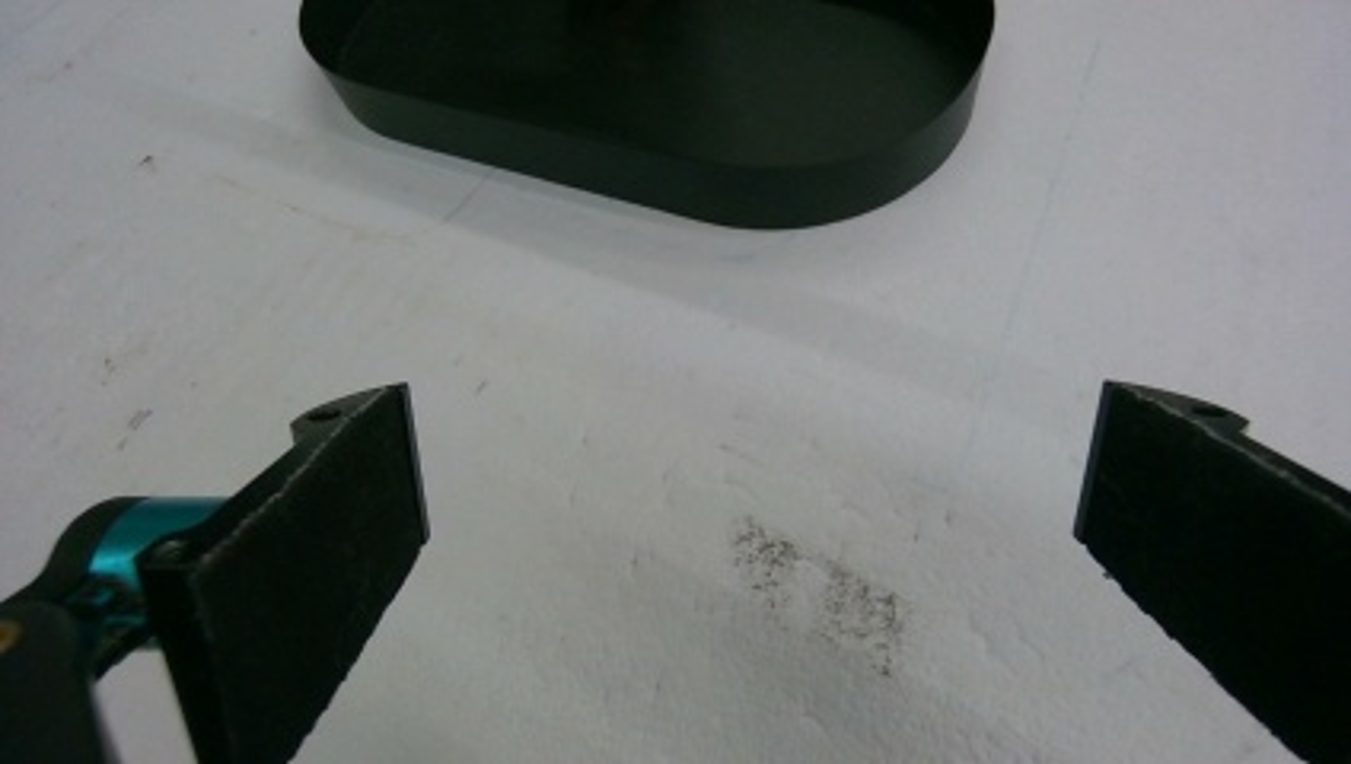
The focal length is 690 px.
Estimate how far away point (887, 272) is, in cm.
23.3
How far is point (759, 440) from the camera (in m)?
0.209
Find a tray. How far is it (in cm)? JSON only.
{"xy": [718, 189], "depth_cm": 23.5}
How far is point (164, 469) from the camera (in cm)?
23.2
